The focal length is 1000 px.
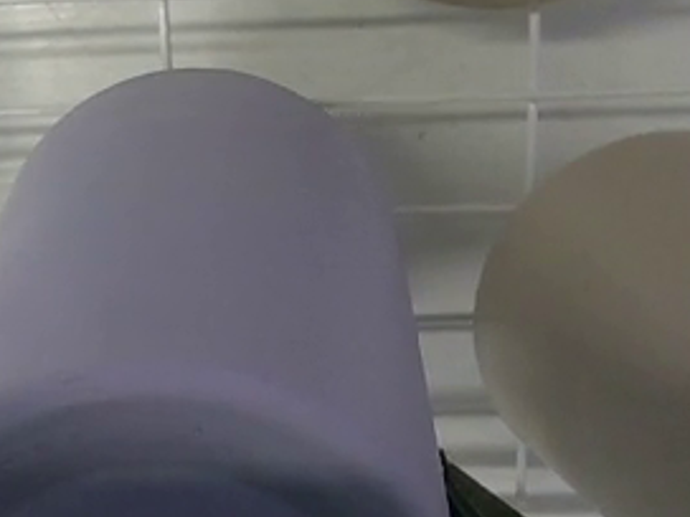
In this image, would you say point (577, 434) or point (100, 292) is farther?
point (577, 434)

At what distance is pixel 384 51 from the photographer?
28.1cm

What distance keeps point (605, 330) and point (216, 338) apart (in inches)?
4.05

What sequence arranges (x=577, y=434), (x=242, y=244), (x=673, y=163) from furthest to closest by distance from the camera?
(x=673, y=163) → (x=577, y=434) → (x=242, y=244)

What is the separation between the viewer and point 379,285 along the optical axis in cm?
13.0

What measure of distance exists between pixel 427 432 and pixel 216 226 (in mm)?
34

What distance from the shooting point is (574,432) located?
0.614 ft

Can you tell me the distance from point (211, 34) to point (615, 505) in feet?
0.550

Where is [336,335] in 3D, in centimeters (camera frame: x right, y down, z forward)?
(-0.1, 0.8, 10.5)

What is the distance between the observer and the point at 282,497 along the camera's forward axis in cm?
8.9

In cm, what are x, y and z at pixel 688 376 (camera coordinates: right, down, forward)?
(4.9, 1.7, 15.0)

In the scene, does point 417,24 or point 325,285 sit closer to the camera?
point 325,285

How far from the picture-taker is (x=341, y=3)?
278mm

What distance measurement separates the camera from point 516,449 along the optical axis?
30.2 cm

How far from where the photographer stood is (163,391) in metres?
0.087

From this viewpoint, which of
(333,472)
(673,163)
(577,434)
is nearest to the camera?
(333,472)

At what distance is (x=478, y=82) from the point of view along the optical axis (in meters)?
0.284

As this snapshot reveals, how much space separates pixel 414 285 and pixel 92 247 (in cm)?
18.6

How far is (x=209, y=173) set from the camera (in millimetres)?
134

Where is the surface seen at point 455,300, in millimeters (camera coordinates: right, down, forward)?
(31, 13, 294)

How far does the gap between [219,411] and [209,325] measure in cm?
1.2

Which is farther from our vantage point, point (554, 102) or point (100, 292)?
point (554, 102)

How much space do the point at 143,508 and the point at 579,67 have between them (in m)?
0.227
